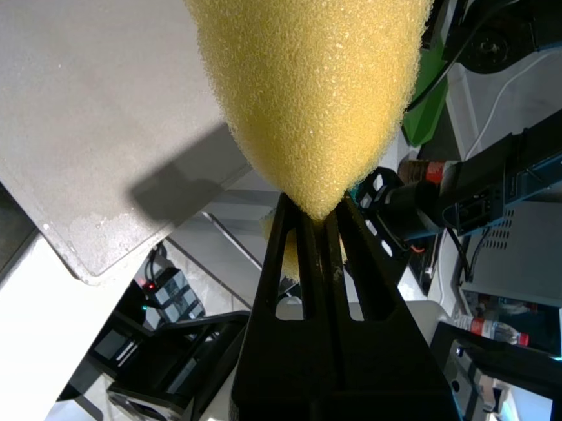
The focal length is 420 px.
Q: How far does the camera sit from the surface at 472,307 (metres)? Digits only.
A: 1.321
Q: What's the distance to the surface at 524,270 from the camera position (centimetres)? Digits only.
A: 120.0
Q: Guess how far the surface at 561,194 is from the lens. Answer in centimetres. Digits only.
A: 126.9
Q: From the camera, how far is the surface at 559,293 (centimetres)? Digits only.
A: 113.4
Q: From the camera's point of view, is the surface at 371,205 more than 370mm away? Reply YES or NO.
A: YES
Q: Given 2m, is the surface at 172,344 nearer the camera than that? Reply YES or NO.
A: YES
